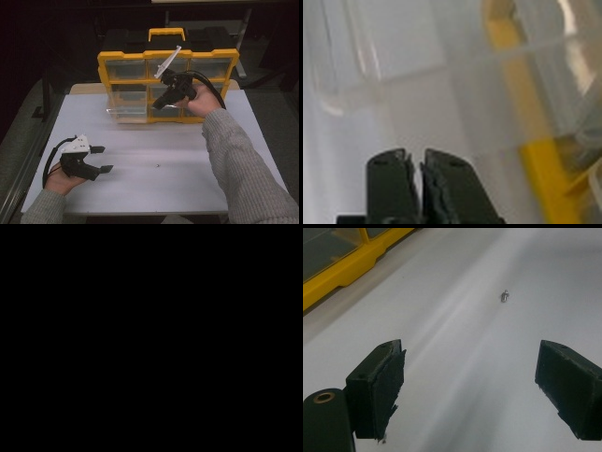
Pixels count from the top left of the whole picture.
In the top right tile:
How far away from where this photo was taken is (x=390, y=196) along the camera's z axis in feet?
0.28

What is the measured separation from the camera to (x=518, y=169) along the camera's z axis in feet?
1.04

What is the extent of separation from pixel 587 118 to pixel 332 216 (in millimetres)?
177

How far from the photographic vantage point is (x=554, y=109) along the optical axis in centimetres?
16.7

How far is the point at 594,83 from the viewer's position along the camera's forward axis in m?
0.15

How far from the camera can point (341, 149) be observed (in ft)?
1.03

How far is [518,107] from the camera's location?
0.16 m

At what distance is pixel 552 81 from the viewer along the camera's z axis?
0.14 m

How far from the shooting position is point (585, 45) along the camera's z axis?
12.9 cm

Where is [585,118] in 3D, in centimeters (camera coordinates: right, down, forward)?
(4.6, 0.3, 18.2)

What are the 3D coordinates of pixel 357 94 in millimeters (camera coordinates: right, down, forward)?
(-24, -4, 120)

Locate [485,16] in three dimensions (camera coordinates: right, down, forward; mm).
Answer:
(20, -62, 330)

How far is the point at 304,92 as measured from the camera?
330 mm
